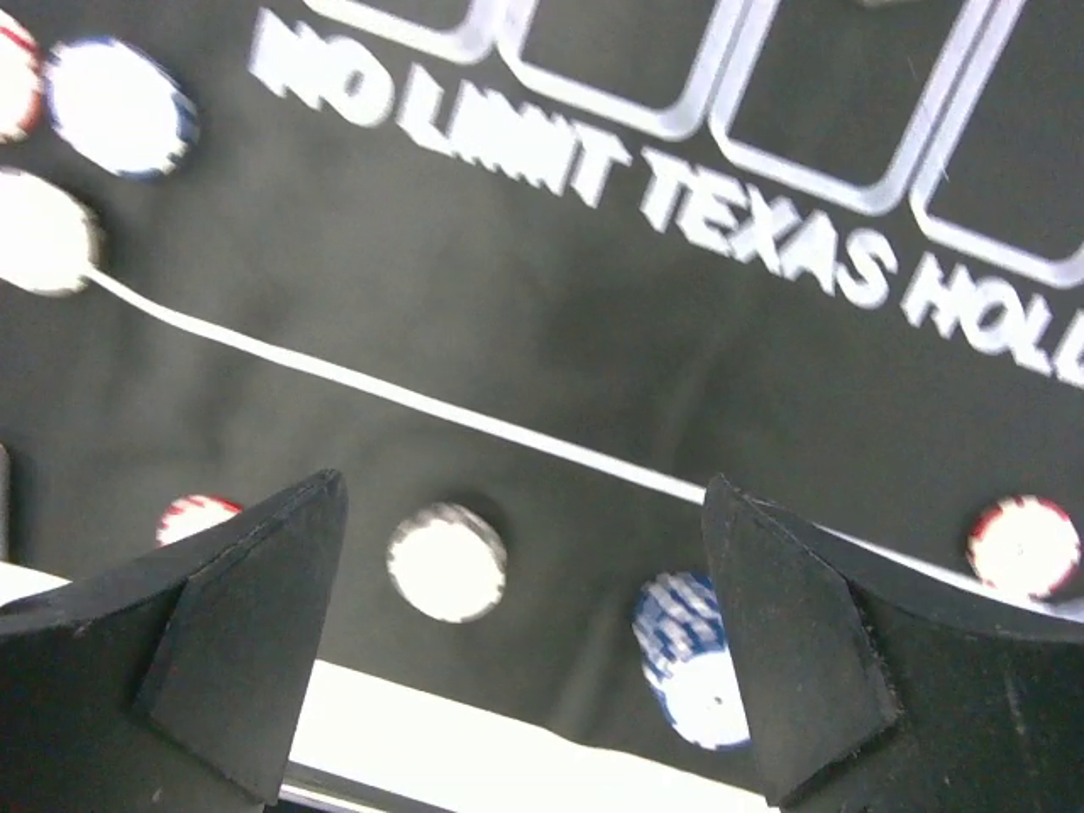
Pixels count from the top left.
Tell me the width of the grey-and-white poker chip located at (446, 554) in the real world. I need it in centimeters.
I'd put it at 5 cm.
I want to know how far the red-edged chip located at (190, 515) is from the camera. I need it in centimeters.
About 27 cm from the camera.
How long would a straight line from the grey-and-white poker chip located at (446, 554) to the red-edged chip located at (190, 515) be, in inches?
About 4 in.
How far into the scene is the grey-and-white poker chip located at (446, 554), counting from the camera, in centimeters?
I'd say 25 cm.
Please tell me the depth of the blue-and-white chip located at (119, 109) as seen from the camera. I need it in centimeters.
Close to 23 cm.
